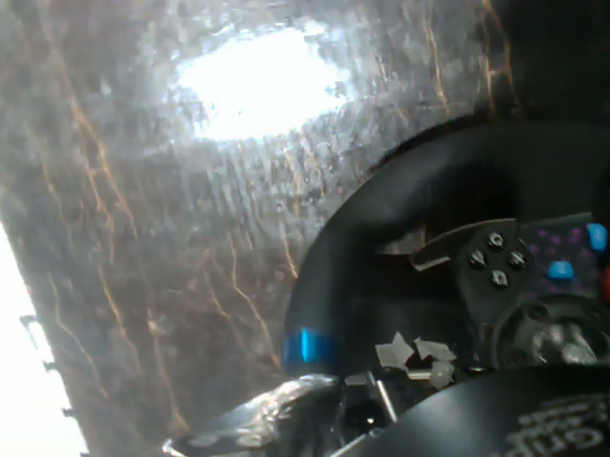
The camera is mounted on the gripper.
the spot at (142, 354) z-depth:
472 millimetres
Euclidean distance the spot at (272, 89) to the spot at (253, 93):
14 millimetres
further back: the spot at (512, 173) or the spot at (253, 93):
the spot at (253, 93)
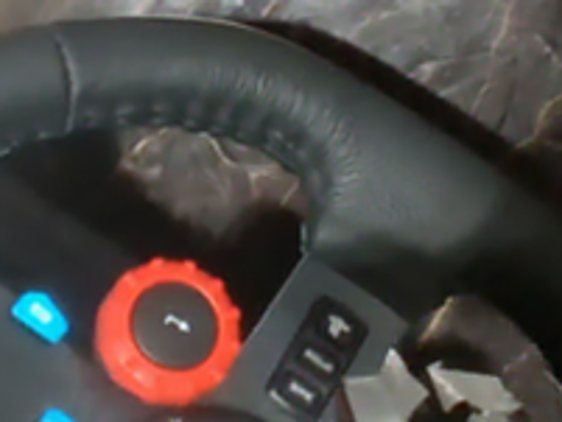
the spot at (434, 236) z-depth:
343 millimetres
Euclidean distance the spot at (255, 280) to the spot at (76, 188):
72 millimetres
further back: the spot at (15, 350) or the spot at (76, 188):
the spot at (76, 188)
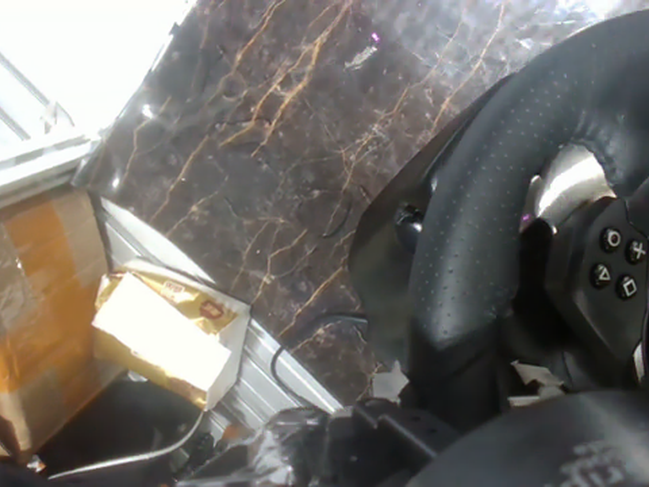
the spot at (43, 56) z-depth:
520 millimetres
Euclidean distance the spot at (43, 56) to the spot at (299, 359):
332 millimetres
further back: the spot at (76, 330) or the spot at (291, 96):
the spot at (76, 330)
